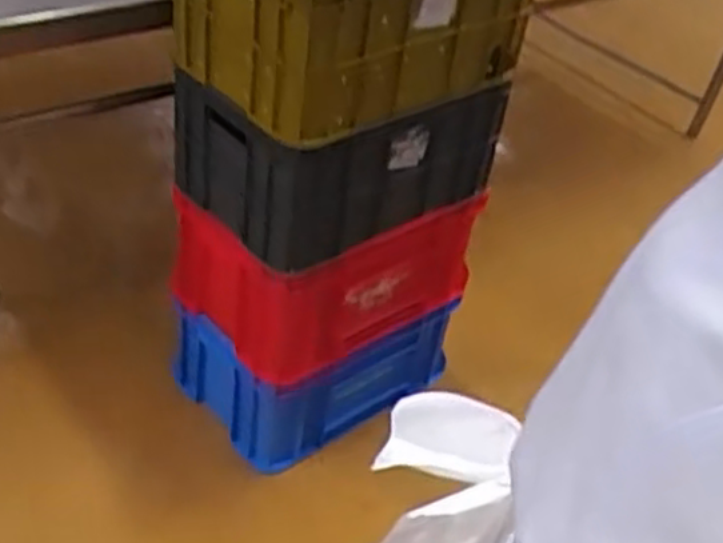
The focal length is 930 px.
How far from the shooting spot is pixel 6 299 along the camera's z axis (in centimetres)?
268.6

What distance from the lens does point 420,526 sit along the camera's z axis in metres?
0.767

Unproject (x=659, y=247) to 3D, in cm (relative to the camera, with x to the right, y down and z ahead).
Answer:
(15.5, -1.2, 49.0)

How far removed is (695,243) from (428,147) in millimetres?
1215

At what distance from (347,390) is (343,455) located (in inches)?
5.23

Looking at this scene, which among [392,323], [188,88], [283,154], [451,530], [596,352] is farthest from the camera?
[392,323]

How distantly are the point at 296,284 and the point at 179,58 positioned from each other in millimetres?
440

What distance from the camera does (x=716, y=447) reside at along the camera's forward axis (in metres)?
0.396

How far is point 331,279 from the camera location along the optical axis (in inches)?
64.51

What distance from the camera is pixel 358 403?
195.6 cm

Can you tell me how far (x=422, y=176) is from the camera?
1.688 meters

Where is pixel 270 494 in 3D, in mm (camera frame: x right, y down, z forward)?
(-191, 464, 1930)

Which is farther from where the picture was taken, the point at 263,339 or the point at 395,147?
the point at 263,339

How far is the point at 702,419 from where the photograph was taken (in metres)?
0.403

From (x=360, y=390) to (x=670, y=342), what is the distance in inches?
60.12

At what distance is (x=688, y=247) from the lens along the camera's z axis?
47.0cm

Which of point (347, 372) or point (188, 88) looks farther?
point (347, 372)

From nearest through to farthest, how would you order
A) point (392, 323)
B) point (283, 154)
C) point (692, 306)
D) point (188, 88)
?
1. point (692, 306)
2. point (283, 154)
3. point (188, 88)
4. point (392, 323)

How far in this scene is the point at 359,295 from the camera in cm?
172.0

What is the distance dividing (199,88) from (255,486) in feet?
2.754

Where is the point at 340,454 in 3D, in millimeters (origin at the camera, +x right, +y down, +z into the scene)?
(-42, 373, 1894)

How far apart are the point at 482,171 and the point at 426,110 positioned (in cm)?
22.6
